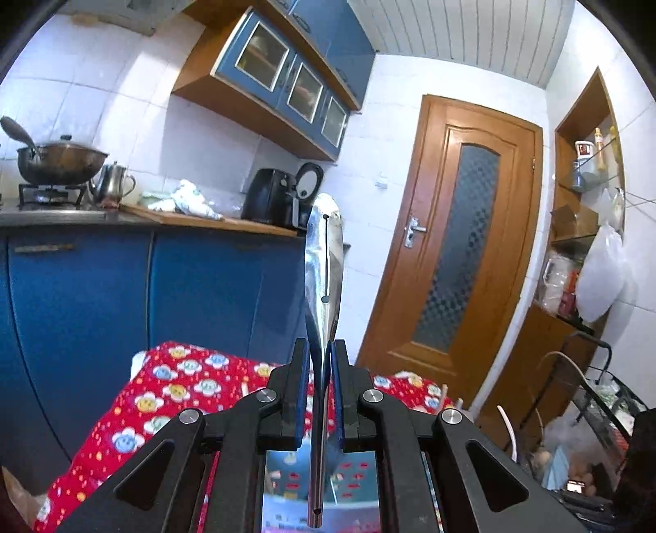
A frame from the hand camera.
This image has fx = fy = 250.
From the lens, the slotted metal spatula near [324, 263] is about 5.1 inches away.
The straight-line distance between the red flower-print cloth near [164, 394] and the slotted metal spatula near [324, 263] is 12.3 inches.
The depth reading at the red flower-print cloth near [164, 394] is 10.9 inches.
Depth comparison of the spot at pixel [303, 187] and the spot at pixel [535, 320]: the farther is the spot at pixel [303, 187].
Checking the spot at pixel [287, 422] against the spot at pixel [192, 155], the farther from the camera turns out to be the spot at pixel [192, 155].
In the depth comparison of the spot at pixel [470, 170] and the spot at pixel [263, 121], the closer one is the spot at pixel [263, 121].
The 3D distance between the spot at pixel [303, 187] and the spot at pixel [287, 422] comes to 62.5 inches.
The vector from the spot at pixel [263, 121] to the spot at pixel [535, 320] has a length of 67.7 inches.
